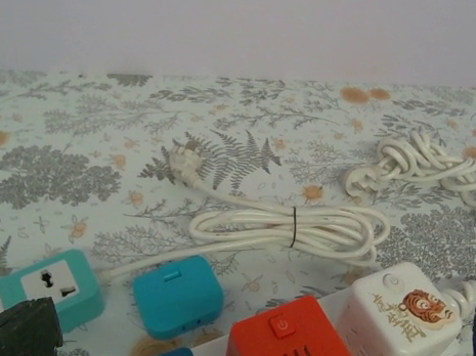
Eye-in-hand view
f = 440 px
After a 180-degree roll of the camera about its lens axis, is the red cube seen at 292,353 pictured to the left or right of the loose teal cube seen at 177,295?

Left.

Which would a vertical shutter slit moving right-to-left across the frame expose last, the loose teal cube seen at 177,295 or the red cube seen at 292,353?

The loose teal cube.

Is the pixel column number of the white tiger cube seen at 397,312 higher than that of the image's centre column?

Yes.

In a per-half count of items, which half's total, right or left, does the white tiger cube seen at 397,312 add to?

Right.

